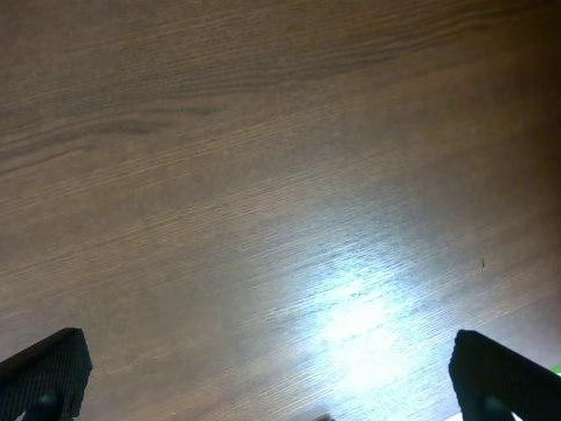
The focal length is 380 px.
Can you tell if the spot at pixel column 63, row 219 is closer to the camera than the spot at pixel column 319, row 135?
yep

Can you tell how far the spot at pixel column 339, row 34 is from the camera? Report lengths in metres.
0.322 m

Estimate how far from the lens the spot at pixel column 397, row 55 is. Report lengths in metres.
0.339 m

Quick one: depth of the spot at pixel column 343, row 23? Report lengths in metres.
0.322 m

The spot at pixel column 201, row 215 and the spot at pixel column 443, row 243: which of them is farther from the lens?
the spot at pixel column 443, row 243

